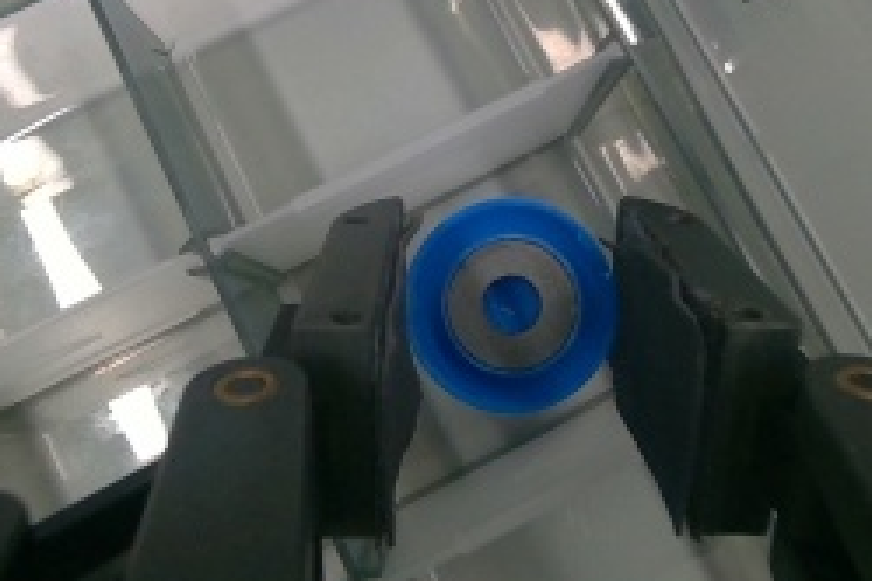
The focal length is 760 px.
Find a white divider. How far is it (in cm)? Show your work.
Location: (523, 120)
Opposite edges: (247, 255), (594, 88)
Apparent size = √((594 − 247)² + (255 − 88)²) = 385 px
True size ≈ 5.8 cm
Distance = focal length × true size / apparent size = 760 × 5.8 / 385 = 11.4 cm
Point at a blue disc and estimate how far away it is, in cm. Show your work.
Location: (499, 222)
Opposite edges: (511, 201), (511, 411)
Apparent size = 411 − 201 = 210 px
True size ≈ 2.5 cm
Distance = focal length × true size / apparent size = 760 × 2.5 / 210 = 9.0 cm
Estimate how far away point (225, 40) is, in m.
0.147
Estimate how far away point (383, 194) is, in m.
0.105
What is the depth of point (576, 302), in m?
0.089
